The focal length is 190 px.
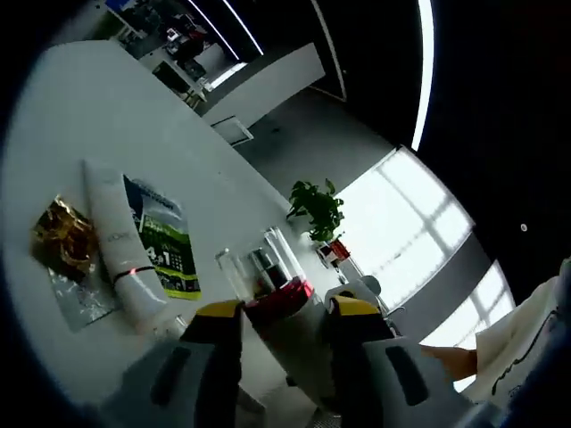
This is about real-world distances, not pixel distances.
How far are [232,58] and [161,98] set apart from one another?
18.851ft

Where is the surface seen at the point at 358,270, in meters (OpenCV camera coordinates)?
(0.894, 0.739, 2.244)

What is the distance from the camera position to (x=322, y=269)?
97.8cm

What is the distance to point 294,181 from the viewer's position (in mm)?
2883

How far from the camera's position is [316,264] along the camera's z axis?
37.18 inches

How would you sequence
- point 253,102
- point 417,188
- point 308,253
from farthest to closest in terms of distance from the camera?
point 253,102, point 417,188, point 308,253

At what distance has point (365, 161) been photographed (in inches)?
102.83

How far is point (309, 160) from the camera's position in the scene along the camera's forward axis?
291.0 centimetres

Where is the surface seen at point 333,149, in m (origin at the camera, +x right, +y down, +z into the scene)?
(0.706, -1.025, 2.836)

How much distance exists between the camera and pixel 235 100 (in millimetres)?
2315

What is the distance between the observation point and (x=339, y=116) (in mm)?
3003

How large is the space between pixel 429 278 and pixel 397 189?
1.33 metres

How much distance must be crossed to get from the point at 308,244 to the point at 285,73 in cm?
263.0

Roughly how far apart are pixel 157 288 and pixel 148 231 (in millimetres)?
87

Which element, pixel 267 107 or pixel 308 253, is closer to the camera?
pixel 308 253

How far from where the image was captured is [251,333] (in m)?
0.21

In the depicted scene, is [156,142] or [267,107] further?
[267,107]

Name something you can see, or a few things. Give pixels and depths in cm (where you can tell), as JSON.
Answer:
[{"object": "long white tube", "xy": [115, 246]}, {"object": "crumpled gold foil packet", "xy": [61, 239]}, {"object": "green plant", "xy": [314, 204], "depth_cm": 101.2}]
